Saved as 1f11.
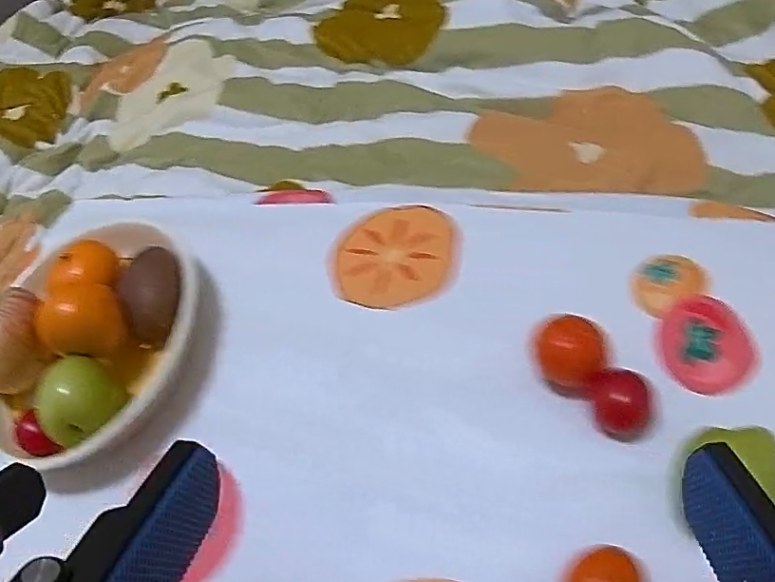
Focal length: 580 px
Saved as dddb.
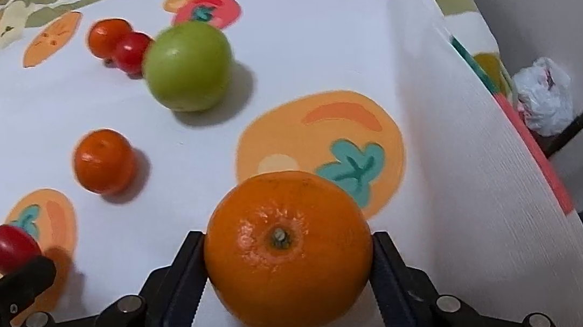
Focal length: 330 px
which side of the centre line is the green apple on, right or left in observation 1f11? Left
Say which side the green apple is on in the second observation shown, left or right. Left
